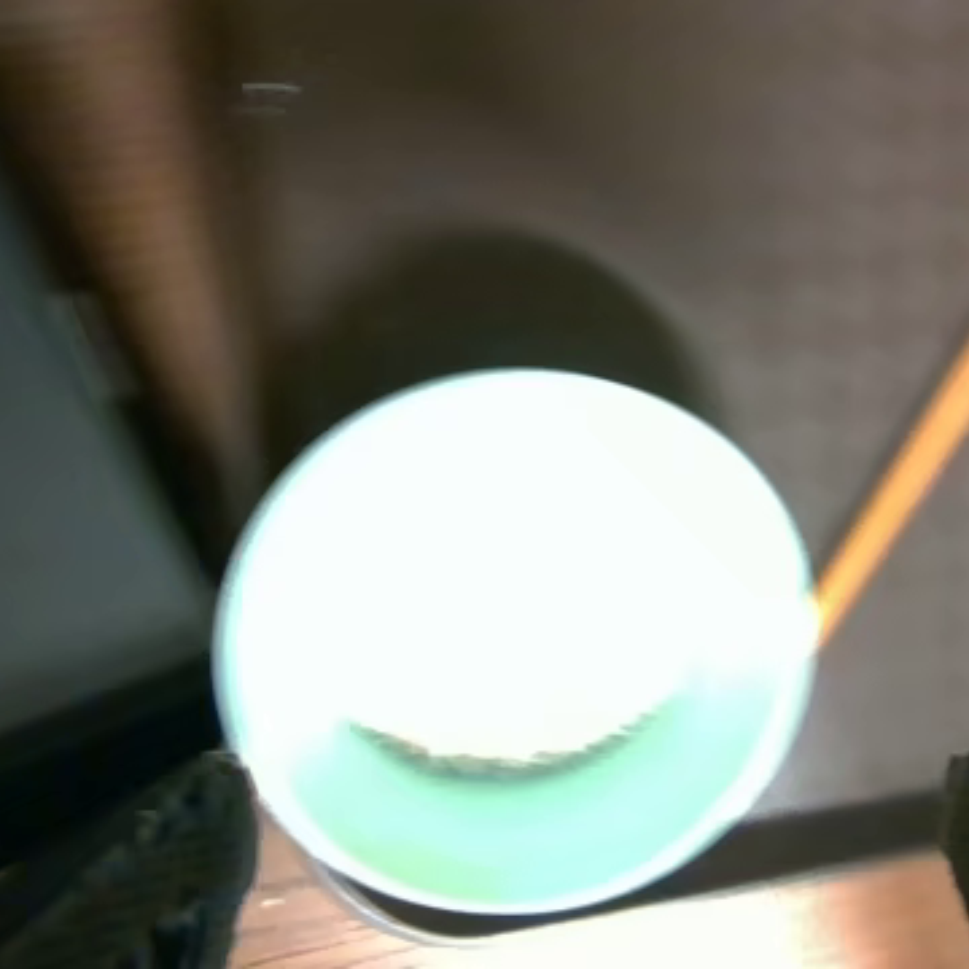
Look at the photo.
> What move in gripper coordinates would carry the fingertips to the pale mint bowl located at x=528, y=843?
left: 0.6 in, down: 3.8 in and forward: 3.1 in
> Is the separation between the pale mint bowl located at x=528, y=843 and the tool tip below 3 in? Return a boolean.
false
